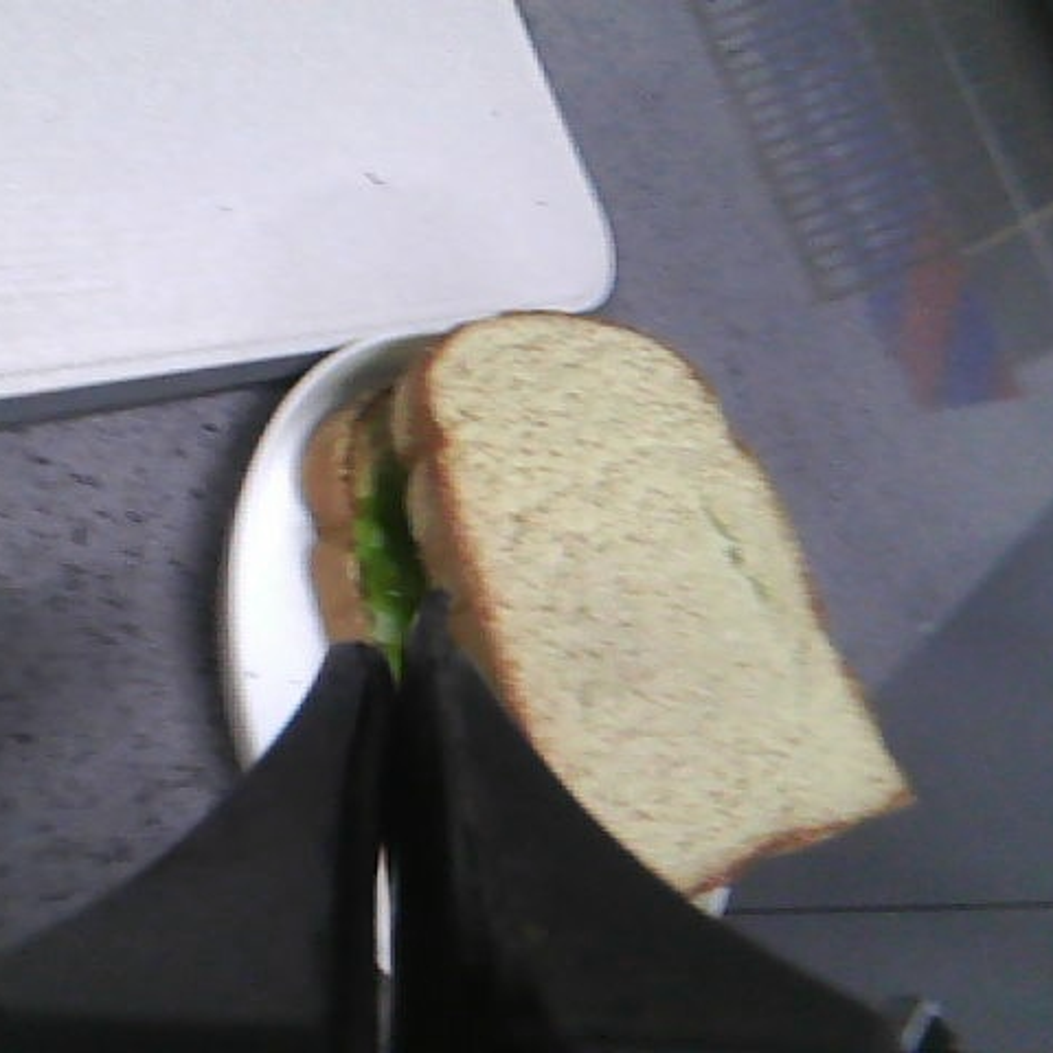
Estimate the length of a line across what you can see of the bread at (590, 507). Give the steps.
Physical size ≈ 14.2 cm
Endpoints: (506, 317), (747, 861)
Apparent size = √((747 − 506)² + (861 − 317)²) = 595 px
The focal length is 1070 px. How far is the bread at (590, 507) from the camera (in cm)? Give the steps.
Distance from the camera = focal length × physical size / apparent size = 1070 × 14.2 / 595 = 25.5 cm
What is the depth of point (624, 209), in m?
0.440
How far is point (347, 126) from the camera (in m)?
0.330
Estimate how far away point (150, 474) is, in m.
0.251
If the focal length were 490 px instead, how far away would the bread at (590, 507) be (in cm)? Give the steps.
Distance from the camera = focal length × physical size / apparent size = 490 × 14.2 / 595 = 11.7 cm
